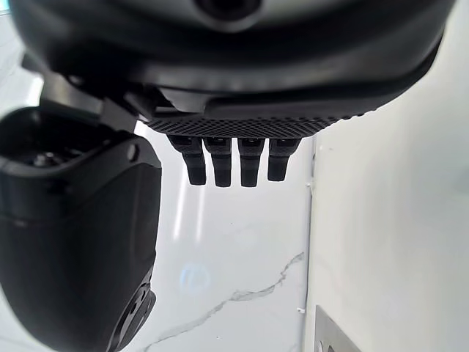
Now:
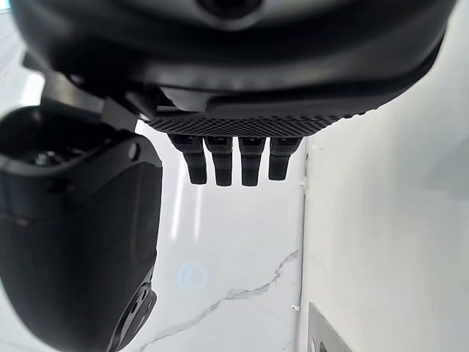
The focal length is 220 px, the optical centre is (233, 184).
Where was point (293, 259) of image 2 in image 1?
[299, 261]
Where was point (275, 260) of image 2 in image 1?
[280, 262]
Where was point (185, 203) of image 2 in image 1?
[190, 203]
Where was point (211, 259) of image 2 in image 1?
[215, 260]
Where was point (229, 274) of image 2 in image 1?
[233, 275]
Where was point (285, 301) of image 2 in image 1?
[290, 303]
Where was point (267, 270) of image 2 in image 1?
[272, 272]
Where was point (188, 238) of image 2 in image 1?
[193, 239]
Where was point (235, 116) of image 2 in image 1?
on the gripper
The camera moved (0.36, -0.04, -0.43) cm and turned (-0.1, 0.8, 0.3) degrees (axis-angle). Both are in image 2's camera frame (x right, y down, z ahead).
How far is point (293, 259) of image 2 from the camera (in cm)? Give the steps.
Same point in image 1: (299, 261)
Lens distortion: small
Corrected for the turn = (299, 261) rotated by (0.1, -0.8, -0.3) degrees = (296, 260)
Parallax in x = 296 − 293 = 3 px, too small to triangulate
Depth by eye ≈ 41.4 cm
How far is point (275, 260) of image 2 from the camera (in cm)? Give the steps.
Same point in image 1: (280, 262)
Lens distortion: small
Corrected for the turn = (280, 262) rotated by (0.1, -0.8, -0.3) degrees = (277, 261)
Parallax in x = 277 − 275 = 2 px, too small to triangulate
Depth by eye ≈ 41.7 cm
